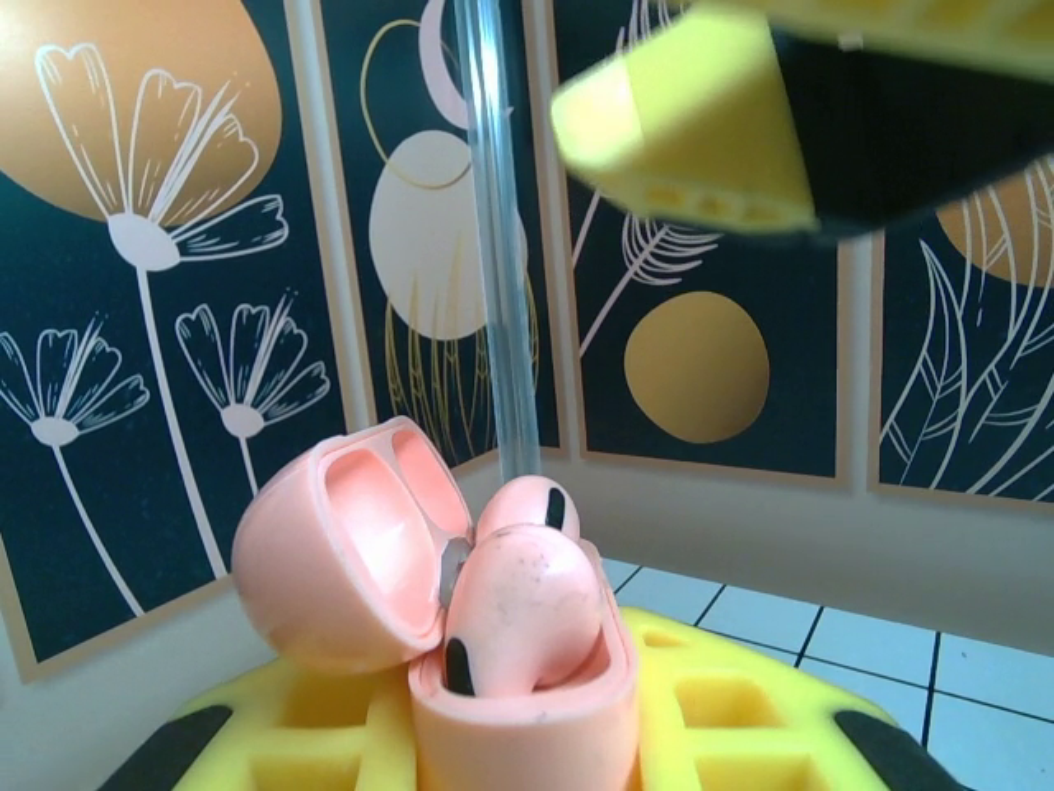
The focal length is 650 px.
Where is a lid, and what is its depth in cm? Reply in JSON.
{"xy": [336, 544], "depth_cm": 6.0}
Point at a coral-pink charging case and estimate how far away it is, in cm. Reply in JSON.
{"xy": [527, 707], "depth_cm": 5.4}
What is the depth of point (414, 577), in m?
0.068
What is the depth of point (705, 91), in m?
0.143
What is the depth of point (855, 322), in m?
0.652
